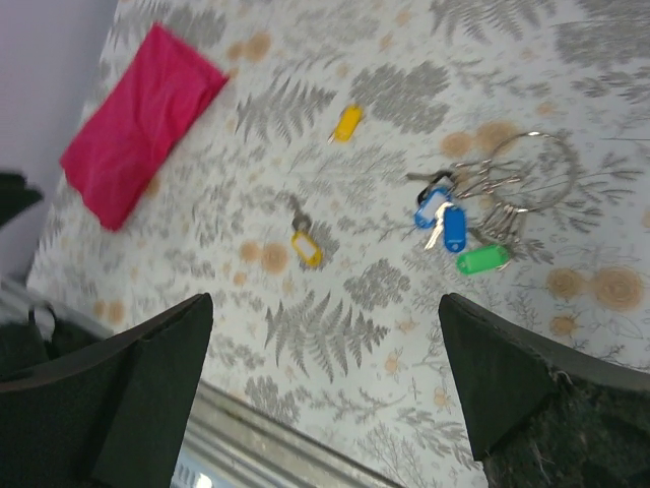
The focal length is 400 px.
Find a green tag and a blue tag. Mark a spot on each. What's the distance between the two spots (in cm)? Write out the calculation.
Green tag: pixel (493, 256), depth: about 39.0 cm
Blue tag: pixel (454, 231), depth: about 40.6 cm
Offset in the image plane: about 4.2 cm
Depth offset = 40.6 - 39.0 = 1.6 cm
Distance = sqrt(offset in the image plane^2 + depth offset^2) = sqrt(4.2^2 + 1.6^2) = 4.5 cm
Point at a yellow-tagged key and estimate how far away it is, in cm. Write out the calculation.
Pixel: (308, 249)
Edge pixels: (294, 233), (319, 264)
Apparent size = sqrt((319 - 294)^2 + (264 - 233)^2) = 40 px
True size: about 5.0 cm
Distance = focal length * true size / apparent size = 400 * 5.0 / 40 = 50.0 cm
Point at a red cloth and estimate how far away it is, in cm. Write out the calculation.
Pixel: (168, 85)
Edge pixels: (83, 200), (192, 50)
Apparent size = sqrt((192 - 83)^2 + (200 - 50)^2) = 185 px
True size: about 29.8 cm
Distance = focal length * true size / apparent size = 400 * 29.8 / 185 = 64.4 cm
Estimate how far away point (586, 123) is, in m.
0.379
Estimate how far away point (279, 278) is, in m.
0.494
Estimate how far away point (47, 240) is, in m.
0.710
